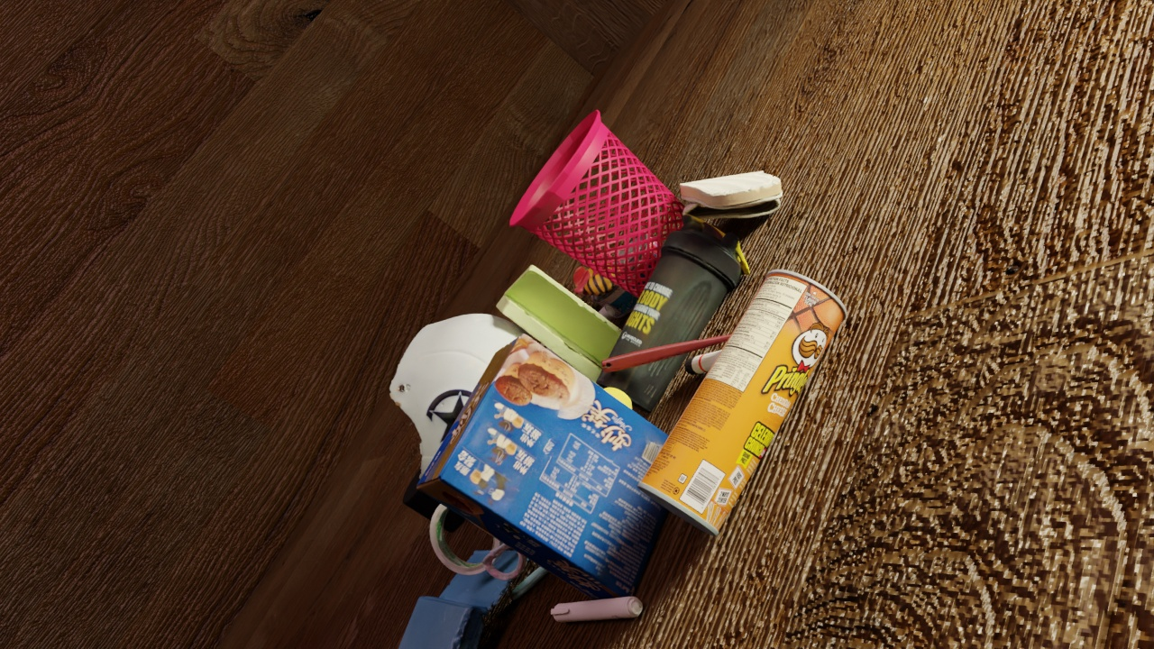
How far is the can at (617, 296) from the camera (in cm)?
123.8
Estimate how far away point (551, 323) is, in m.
1.007
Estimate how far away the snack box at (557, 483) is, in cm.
75.2
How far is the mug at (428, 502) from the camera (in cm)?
126.4
